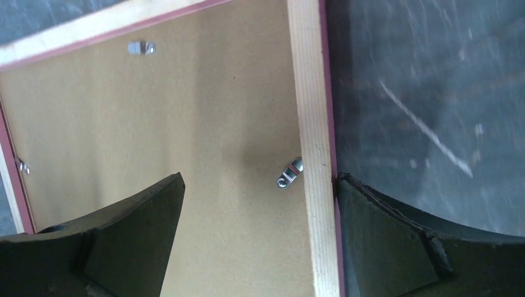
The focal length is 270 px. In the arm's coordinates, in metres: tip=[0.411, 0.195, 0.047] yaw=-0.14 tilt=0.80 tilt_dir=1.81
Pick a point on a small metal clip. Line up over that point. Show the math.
Small metal clip: pixel (294, 169)
Where the gripper would land: (271, 170)
Gap right in the picture ~ 0.015 m
Gap up in the picture ~ 0.002 m
Picture right, in the arm's axes = (cos(yaw), sin(yaw)) = (cos(-0.14), sin(-0.14)) = (0.990, -0.140)
Picture up, in the arm's axes = (-sin(yaw), cos(yaw)) = (0.140, 0.990)
Move = gap right * picture right + gap up * picture up = 0.015 * (0.990, -0.140) + 0.002 * (0.140, 0.990) = (0.015, 0.000) m
Target = tip + move = (0.411, 0.195) + (0.015, 0.000) = (0.426, 0.195) m
Distance to move = sqrt(0.015**2 + 0.000**2) = 0.015 m
Lined up to begin with (within 0.02 m)? 0.015 < 0.02, so yes
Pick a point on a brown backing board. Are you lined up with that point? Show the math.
Brown backing board: pixel (122, 119)
Where the gripper would land: (271, 170)
Gap right in the picture ~ -0.129 m
Gap up in the picture ~ 0.031 m
Picture right, in the arm's axes = (cos(yaw), sin(yaw)) = (cos(-0.14), sin(-0.14)) = (0.990, -0.140)
Picture up, in the arm's axes = (-sin(yaw), cos(yaw)) = (0.140, 0.990)
Move = gap right * picture right + gap up * picture up = -0.129 * (0.990, -0.140) + 0.031 * (0.140, 0.990) = (-0.123, 0.049) m
Target = tip + move = (0.411, 0.195) + (-0.123, 0.049) = (0.288, 0.244) m
Distance to move = sqrt((-0.123)**2 + 0.049**2) = 0.132 m
Lined up (within 0.02 m)? 0.132 >= 0.02, so no
